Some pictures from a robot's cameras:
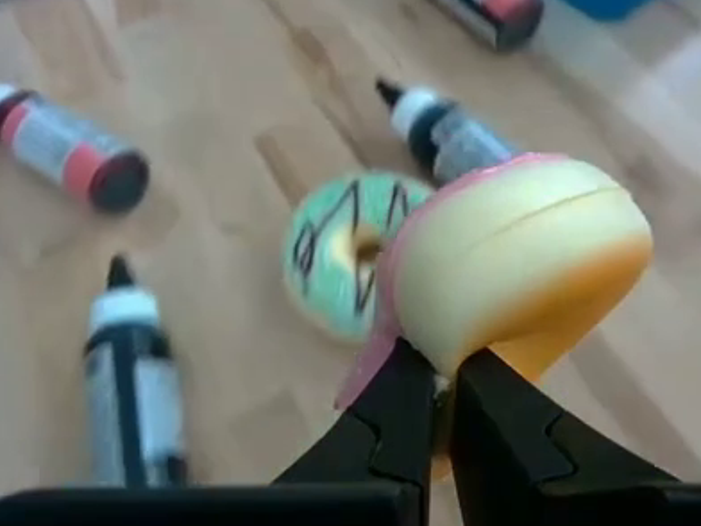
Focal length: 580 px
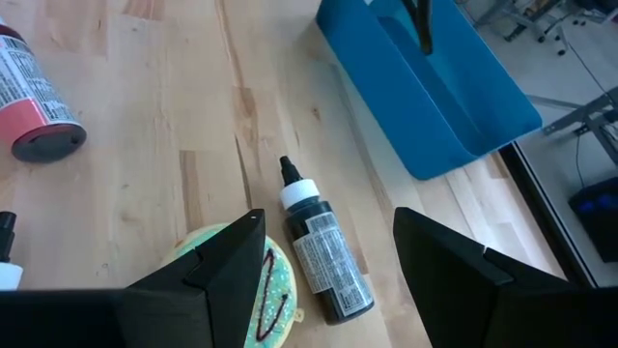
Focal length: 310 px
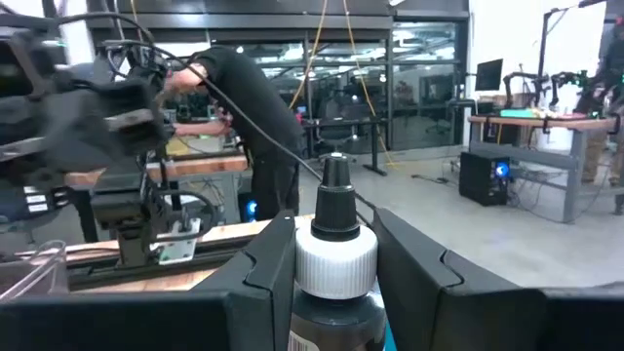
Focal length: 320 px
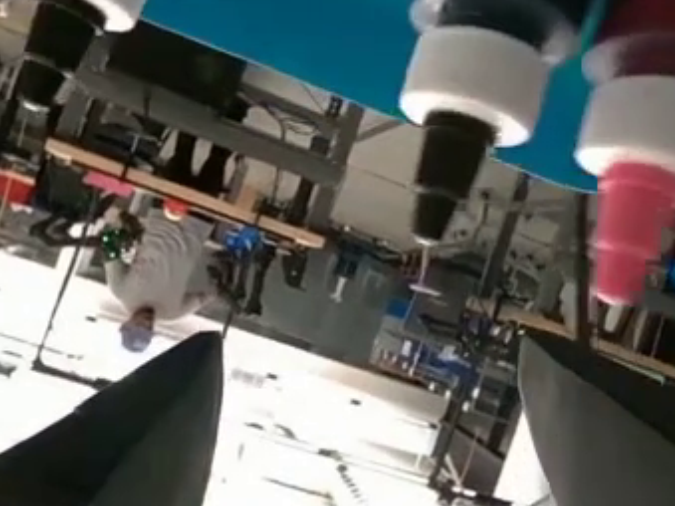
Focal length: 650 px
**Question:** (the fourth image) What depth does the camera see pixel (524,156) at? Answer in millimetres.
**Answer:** Estimated at 270 mm.

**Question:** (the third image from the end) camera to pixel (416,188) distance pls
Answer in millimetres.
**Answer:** 318 mm or so.

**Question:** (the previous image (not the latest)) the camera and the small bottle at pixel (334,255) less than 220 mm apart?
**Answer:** yes

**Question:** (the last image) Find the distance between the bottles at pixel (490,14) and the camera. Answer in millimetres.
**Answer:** 117 mm or so.

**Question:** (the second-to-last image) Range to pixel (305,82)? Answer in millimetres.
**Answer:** I'd estimate 4687 mm.

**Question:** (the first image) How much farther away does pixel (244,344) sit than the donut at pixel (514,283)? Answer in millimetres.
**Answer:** Pixel (244,344) is 180 mm farther back.

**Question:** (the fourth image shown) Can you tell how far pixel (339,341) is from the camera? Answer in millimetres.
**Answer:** Around 4136 mm.

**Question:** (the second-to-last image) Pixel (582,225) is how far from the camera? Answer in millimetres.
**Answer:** 2572 mm or so.

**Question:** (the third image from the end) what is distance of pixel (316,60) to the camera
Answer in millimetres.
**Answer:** Estimated at 340 mm.

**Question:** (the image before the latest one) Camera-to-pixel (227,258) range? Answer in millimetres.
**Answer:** Approximately 520 mm.

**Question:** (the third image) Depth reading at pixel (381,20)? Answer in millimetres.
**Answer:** I'd say 4729 mm.

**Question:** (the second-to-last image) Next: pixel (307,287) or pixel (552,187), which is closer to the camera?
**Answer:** Pixel (307,287), I think.

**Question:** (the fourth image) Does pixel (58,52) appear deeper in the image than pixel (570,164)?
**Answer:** no

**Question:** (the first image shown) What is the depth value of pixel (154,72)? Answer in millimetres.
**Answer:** 356 mm from the camera.

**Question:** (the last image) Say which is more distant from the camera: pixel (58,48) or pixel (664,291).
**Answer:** It would be pixel (664,291).

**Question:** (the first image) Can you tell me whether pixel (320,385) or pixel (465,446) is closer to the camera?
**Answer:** Pixel (465,446) is closer.

